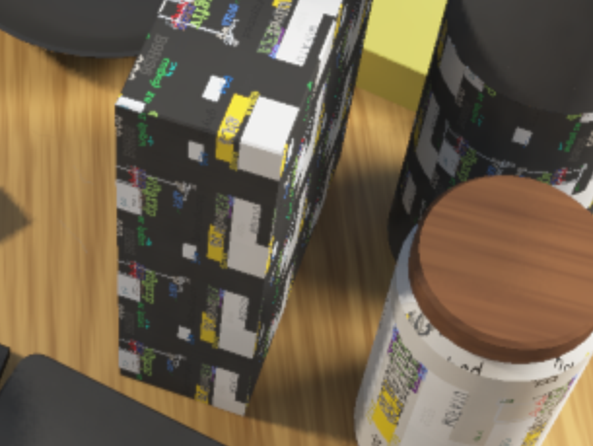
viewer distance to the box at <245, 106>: 50 centimeters
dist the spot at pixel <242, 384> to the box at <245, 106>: 17 centimeters
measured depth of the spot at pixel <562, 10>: 53 centimeters
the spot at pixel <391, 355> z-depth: 58 centimeters
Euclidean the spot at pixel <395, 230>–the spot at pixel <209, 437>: 14 centimeters
